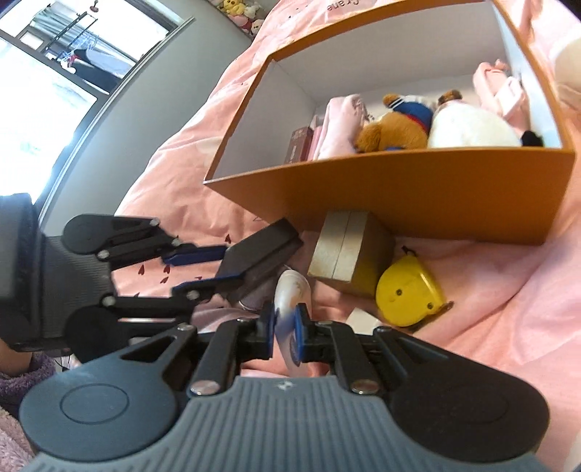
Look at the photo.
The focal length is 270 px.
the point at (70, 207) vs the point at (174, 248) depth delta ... 903 millimeters.
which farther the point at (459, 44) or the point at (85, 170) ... The point at (85, 170).
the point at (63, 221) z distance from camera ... 1084 millimeters.
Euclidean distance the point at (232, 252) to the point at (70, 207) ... 1433 millimeters.
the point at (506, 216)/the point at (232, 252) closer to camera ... The point at (506, 216).
